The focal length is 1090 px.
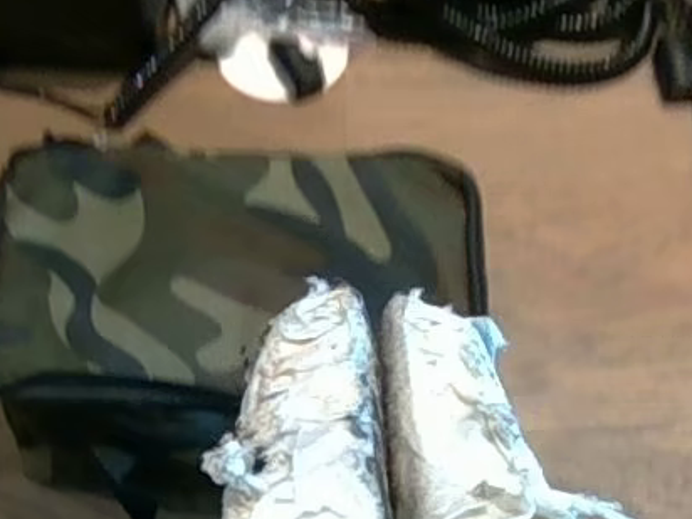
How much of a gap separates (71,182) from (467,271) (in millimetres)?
259

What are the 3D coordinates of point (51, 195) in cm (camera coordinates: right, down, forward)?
(-18.9, -4.0, 69.5)

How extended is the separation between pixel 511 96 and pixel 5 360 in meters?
0.538

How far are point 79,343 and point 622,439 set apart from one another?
15.89 inches

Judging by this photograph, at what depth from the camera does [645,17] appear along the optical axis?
1.012m

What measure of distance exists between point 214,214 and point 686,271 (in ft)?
1.324

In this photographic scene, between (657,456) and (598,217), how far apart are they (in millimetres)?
215

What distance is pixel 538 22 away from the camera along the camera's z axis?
1004 millimetres

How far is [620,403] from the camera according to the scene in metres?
0.815

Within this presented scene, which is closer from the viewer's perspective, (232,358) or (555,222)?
(232,358)

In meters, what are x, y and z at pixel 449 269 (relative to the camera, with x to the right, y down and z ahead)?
(0.062, 0.008, 0.678)

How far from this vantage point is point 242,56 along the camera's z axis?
1.000 metres

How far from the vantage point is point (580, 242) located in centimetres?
89.8

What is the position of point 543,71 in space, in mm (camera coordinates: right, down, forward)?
(171, -161, 992)

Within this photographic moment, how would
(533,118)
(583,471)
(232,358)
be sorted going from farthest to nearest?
(533,118) → (583,471) → (232,358)

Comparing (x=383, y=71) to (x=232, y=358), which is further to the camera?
(x=383, y=71)

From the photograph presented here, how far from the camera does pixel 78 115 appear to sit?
37.93 inches

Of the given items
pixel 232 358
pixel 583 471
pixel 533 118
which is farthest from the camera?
pixel 533 118

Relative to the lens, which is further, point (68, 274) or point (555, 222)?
point (555, 222)

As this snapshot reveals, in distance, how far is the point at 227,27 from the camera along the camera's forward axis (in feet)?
3.287

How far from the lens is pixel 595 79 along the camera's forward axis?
999mm

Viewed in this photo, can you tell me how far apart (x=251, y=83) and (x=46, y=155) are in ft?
1.009

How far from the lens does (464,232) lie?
2.277 ft
